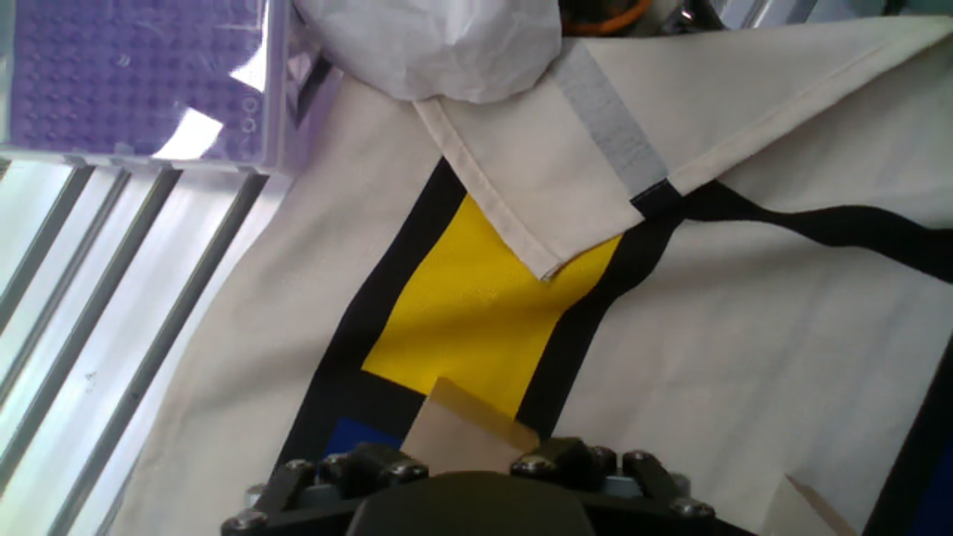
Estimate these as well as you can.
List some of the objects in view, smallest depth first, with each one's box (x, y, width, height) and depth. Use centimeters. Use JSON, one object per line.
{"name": "white plastic bag", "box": [298, 0, 263, 103], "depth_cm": 34.0}
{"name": "purple plastic box", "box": [0, 0, 337, 176], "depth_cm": 34.5}
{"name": "orange round object", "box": [563, 0, 89, 37], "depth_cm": 36.3}
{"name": "white patterned cloth", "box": [113, 18, 840, 518], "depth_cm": 37.7}

